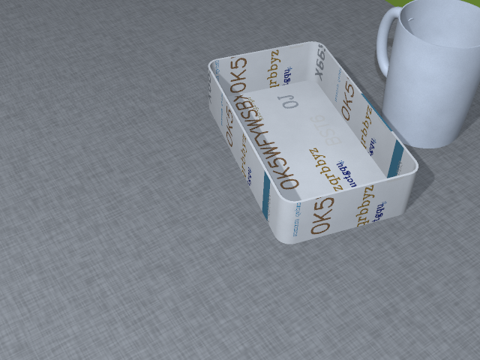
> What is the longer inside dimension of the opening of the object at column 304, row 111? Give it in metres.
0.18
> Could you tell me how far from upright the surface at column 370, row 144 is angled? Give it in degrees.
0
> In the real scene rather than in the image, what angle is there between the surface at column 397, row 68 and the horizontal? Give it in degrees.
89
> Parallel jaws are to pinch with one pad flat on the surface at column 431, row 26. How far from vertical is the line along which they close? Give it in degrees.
89
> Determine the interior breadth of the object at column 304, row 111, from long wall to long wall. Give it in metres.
0.11
